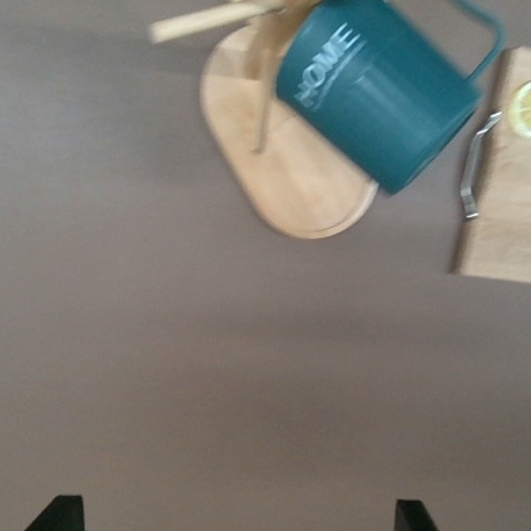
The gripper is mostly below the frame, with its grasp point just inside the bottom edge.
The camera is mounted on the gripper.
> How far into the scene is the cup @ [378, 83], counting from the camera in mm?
281 mm
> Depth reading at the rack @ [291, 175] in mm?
545 mm
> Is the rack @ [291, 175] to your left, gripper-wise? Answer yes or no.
no
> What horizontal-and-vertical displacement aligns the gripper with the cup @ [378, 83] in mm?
right 66 mm, then up 184 mm
